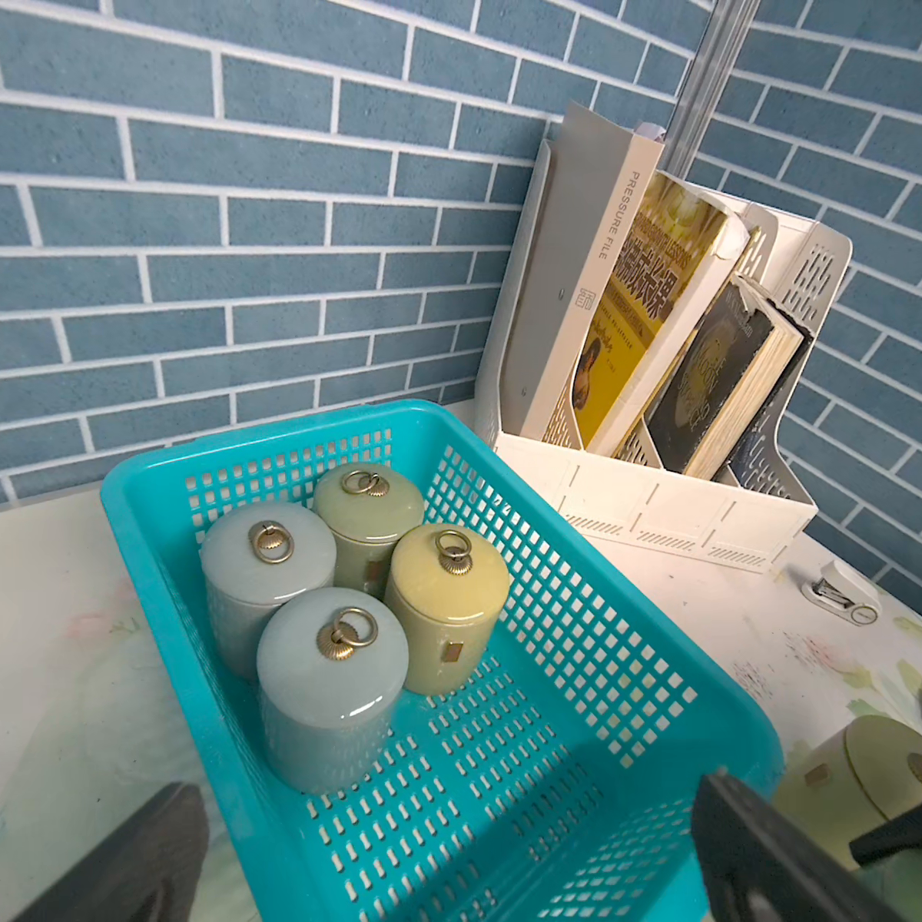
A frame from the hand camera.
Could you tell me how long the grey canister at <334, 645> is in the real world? 10.9 centimetres end to end.
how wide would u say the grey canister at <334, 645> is I'd estimate 7.1 centimetres.
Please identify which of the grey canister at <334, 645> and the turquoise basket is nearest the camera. The closer one is the grey canister.
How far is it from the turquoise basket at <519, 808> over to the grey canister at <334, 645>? About 16.6 centimetres, straight-line.
